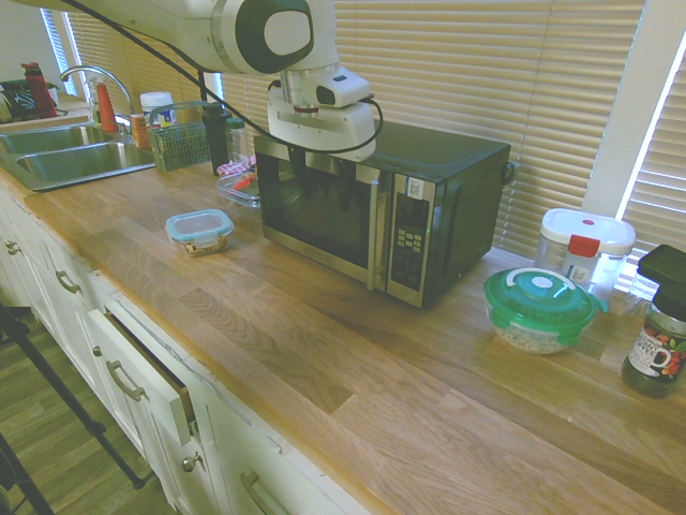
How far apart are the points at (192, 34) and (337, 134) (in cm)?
21.6
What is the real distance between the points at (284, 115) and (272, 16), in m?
0.197
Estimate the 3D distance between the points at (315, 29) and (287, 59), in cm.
6.8
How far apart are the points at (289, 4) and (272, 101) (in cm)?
19.3
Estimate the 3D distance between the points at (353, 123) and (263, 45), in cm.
14.8
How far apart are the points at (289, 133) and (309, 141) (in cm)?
4.3
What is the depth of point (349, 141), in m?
0.582
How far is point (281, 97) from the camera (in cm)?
63.6
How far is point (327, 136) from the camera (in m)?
0.608
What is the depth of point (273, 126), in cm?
67.9
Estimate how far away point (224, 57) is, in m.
0.496
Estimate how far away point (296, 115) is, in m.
0.635
